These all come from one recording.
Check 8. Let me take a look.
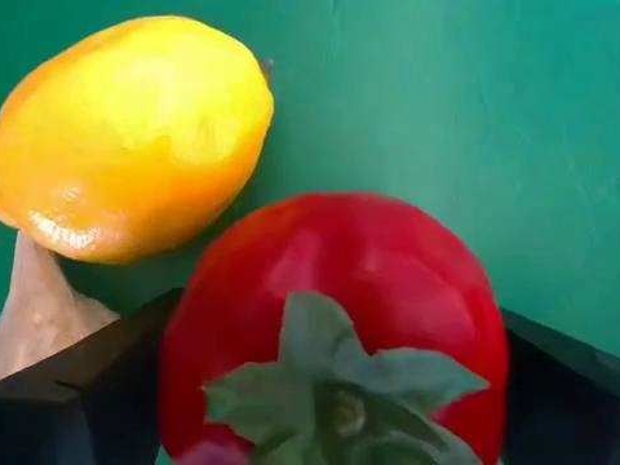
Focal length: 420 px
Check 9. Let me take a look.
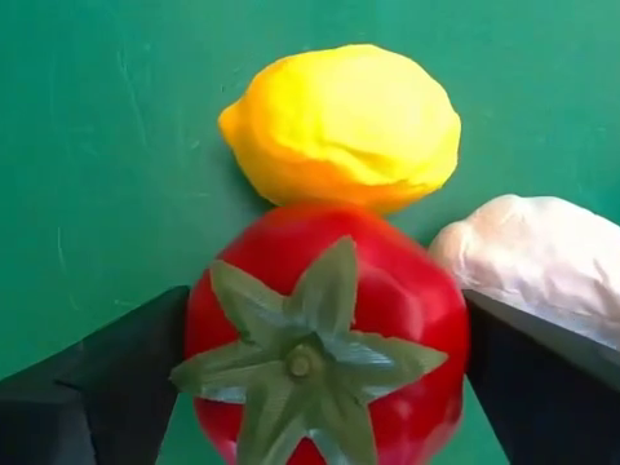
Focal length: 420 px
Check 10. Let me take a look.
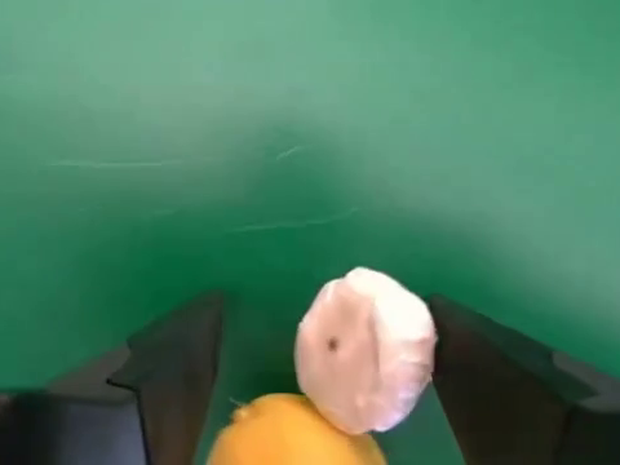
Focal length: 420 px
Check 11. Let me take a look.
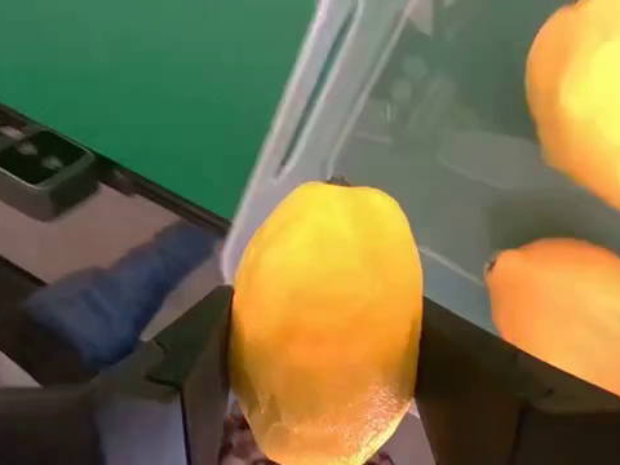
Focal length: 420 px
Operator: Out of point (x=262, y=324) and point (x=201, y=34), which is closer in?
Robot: point (x=262, y=324)
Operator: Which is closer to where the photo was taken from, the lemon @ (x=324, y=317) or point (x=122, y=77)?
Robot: the lemon @ (x=324, y=317)
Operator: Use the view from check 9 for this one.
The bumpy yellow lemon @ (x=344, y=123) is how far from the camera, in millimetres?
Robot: about 107 millimetres
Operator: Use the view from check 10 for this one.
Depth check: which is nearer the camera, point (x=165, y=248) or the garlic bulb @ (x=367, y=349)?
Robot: the garlic bulb @ (x=367, y=349)
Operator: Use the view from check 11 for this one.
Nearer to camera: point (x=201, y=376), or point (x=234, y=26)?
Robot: point (x=201, y=376)
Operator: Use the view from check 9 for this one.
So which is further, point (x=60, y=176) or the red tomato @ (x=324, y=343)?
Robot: point (x=60, y=176)
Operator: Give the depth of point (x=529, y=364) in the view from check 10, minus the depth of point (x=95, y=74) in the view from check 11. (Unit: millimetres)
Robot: -147 millimetres
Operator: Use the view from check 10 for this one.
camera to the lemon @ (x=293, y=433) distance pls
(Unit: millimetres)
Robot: about 96 millimetres
